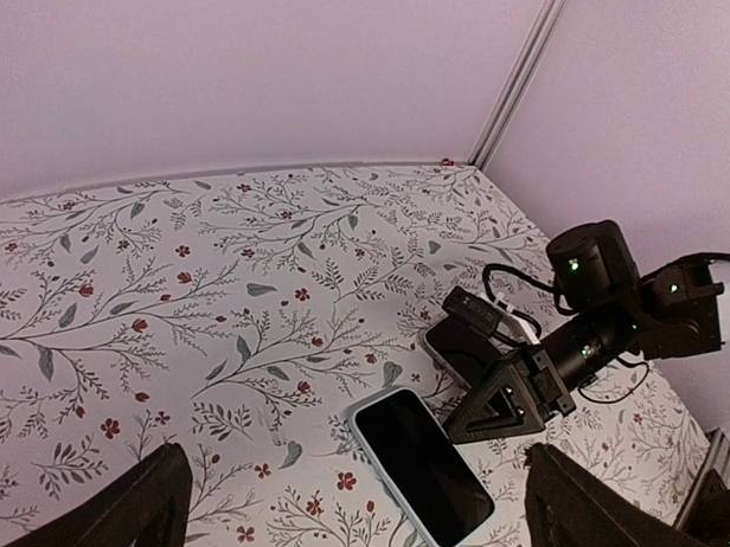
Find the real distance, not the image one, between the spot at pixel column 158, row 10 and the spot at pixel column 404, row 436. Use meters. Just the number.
0.514
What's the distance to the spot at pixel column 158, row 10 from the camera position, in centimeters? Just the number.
34.6
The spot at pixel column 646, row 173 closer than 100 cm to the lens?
Yes.
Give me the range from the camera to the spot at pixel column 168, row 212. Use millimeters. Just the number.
446
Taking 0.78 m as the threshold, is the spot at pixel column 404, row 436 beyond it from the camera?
No.
